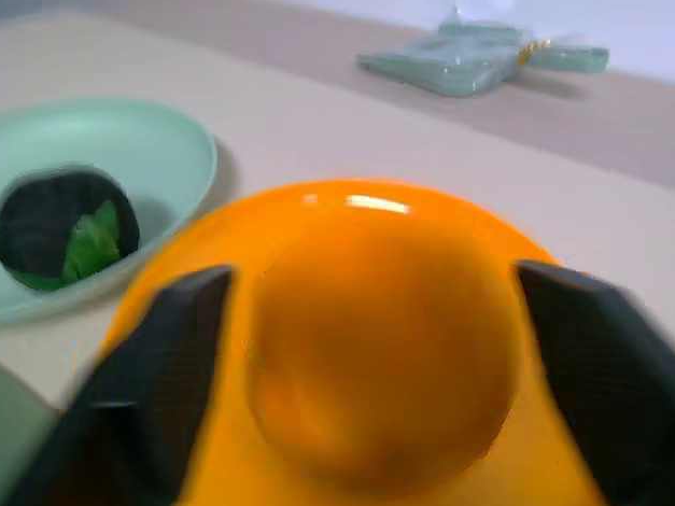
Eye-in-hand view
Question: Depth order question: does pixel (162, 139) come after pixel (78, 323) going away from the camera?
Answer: Yes

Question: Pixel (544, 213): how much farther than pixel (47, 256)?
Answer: 7.8 cm

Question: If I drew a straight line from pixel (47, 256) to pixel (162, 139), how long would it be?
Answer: 13.5 cm

